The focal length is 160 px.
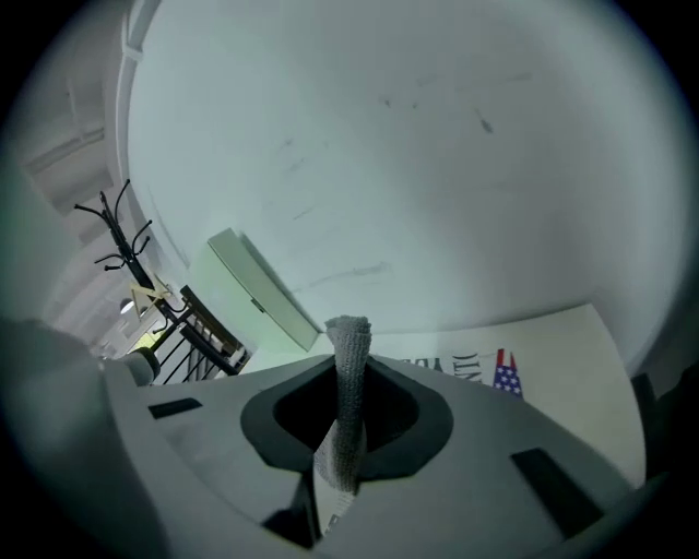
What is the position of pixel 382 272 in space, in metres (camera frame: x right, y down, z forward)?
(0.046, -0.006, 0.232)

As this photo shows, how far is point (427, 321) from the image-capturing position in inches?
10.06

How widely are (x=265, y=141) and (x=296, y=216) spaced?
11.7cm

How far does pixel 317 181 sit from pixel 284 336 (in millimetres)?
327

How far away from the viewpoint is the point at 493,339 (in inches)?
7.40

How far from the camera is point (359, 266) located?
0.791 feet

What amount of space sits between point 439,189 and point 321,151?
0.137 metres

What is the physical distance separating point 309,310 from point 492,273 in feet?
1.132

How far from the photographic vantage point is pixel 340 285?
280 millimetres

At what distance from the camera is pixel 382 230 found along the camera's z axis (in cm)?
19.6

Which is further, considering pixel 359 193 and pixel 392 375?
pixel 359 193

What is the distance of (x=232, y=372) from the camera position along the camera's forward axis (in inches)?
25.33

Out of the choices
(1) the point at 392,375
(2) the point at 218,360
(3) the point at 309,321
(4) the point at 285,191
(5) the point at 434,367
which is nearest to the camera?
(1) the point at 392,375

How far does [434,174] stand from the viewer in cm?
13.9

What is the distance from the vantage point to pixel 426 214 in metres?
0.165

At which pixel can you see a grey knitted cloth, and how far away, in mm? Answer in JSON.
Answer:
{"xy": [351, 378], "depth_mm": 86}

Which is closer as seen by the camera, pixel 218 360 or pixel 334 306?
pixel 334 306

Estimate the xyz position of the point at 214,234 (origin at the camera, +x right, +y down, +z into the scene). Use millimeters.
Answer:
(-347, -108, 346)

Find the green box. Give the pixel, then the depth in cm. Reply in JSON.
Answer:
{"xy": [260, 289], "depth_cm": 31.5}
